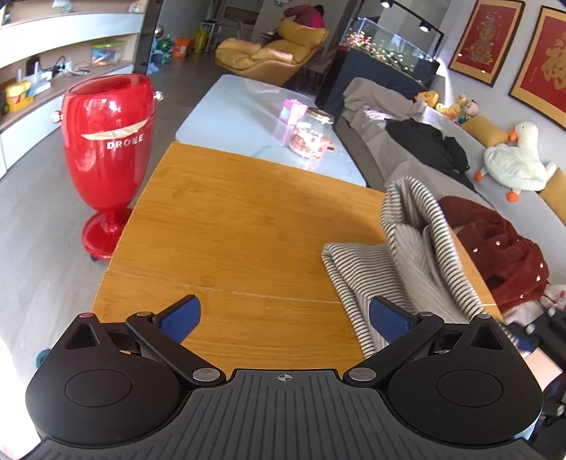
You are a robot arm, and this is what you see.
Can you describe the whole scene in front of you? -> A striped garment lies on a wooden table, with a shiny red trophy-shaped object standing on the floor to the left. A grey sofa on the right holds clothes and plush toys, with framed red artwork on the wall above it. Farther back there are a pale table, a yellow armchair and a fish tank.
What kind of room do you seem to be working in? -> A living room or lounge
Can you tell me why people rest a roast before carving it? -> Resting lets the juices settle back into the meat so that fewer run out when it is cut.
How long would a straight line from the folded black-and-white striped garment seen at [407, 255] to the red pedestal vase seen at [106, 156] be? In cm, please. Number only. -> 60.4
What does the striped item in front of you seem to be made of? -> Soft fabric
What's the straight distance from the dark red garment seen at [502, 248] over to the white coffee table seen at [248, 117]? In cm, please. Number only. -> 102.6
